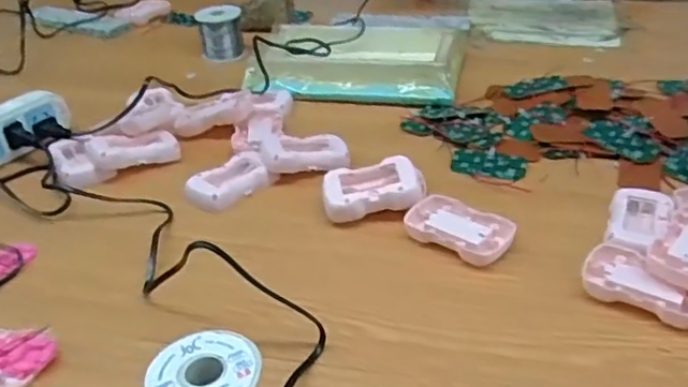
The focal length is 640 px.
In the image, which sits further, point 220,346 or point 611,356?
point 611,356

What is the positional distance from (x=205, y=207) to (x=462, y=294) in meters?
0.245

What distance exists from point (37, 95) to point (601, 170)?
0.599 meters

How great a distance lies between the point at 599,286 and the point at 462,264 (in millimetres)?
105

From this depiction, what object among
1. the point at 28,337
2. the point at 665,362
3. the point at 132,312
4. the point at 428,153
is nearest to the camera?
the point at 665,362

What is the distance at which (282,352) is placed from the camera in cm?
44.8

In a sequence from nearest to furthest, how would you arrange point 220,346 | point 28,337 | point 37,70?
1. point 220,346
2. point 28,337
3. point 37,70

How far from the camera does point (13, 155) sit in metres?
0.711

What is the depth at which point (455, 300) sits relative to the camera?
48.1 centimetres

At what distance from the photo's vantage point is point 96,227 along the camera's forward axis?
1.951 feet

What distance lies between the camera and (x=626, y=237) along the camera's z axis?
51.0 centimetres

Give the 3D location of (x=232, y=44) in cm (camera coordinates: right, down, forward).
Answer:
(-15.6, -21.0, 91.2)

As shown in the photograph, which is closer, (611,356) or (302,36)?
(611,356)

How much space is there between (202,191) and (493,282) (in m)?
0.280

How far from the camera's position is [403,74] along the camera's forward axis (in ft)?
2.508

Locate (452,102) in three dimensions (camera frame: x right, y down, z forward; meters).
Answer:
(0.126, -0.106, 0.743)

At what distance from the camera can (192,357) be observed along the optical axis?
14.62 inches

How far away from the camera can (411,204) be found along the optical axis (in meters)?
0.563

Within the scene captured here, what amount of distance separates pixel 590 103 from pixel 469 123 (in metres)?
0.140

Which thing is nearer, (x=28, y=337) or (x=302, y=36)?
(x=28, y=337)

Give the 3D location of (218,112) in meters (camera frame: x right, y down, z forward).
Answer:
(-0.139, -0.091, 0.725)

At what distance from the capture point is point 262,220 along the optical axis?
56.7 centimetres

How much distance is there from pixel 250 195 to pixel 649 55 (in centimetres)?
57.4
